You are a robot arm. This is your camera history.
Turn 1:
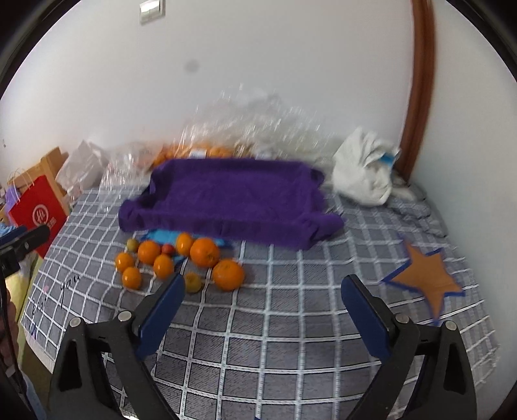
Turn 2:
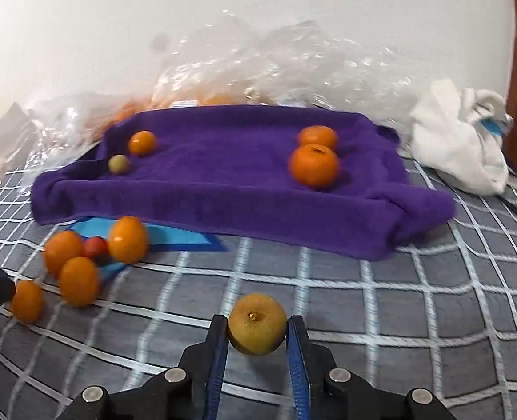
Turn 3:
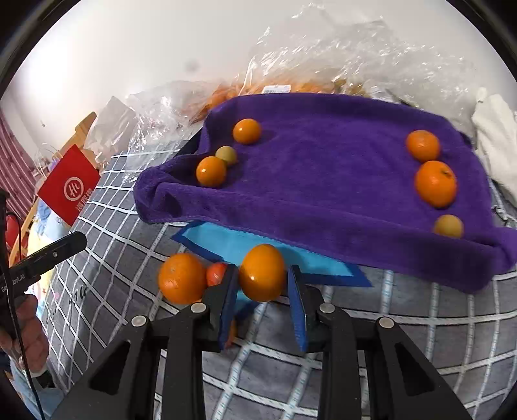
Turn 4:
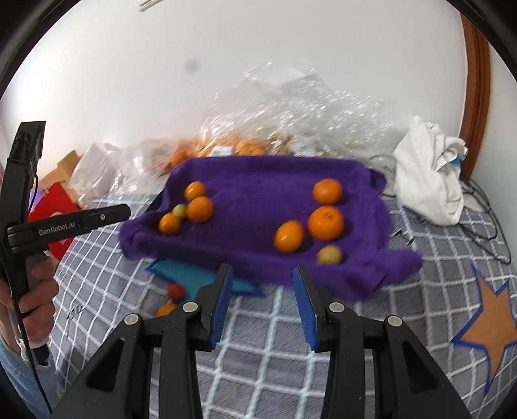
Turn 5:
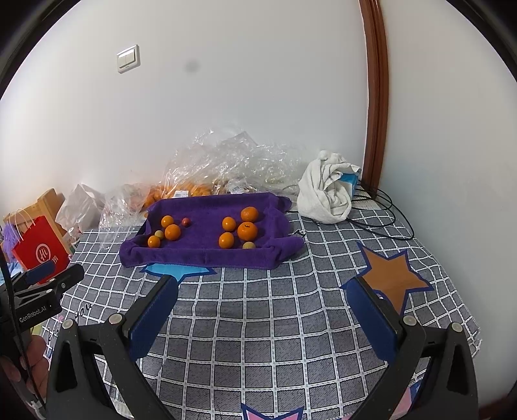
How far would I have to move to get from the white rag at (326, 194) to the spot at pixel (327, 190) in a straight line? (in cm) roughly 4.9 cm
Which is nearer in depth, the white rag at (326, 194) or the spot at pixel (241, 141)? the white rag at (326, 194)
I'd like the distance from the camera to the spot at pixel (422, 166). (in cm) roughly 38.7 cm
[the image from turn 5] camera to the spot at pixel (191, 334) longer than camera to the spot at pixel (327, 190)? nope
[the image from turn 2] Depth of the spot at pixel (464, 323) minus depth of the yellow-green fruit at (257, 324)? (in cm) roughly 2.3 cm
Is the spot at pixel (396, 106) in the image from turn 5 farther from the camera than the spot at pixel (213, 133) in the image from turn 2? yep
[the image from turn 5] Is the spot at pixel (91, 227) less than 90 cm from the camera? yep
